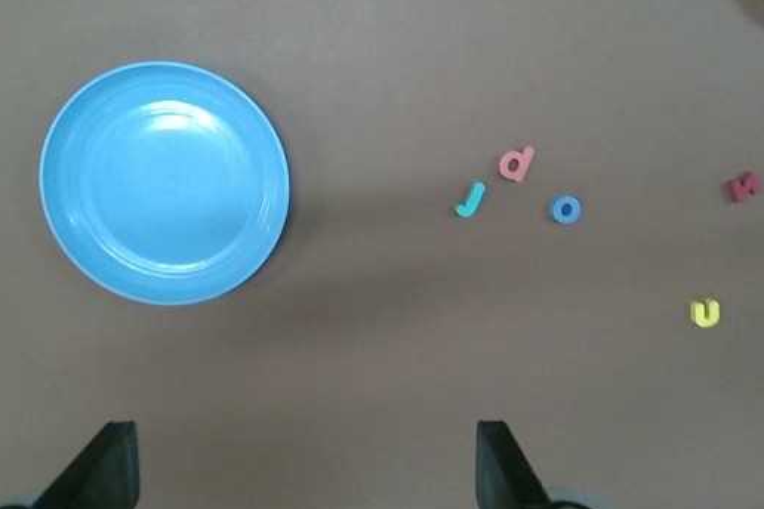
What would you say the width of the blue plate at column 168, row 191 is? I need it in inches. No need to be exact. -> 8
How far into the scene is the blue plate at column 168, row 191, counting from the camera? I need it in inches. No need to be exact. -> 19
